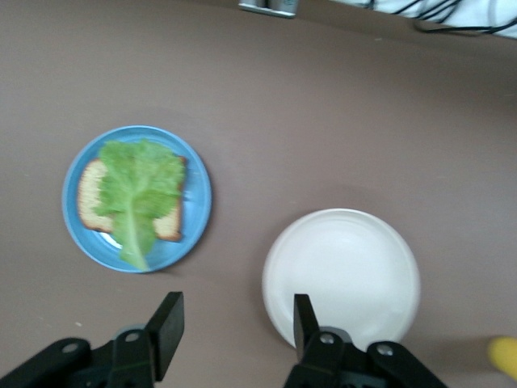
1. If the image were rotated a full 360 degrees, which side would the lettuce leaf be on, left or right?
left
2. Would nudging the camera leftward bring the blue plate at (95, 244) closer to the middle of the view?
yes
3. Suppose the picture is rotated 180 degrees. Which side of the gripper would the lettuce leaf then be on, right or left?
right
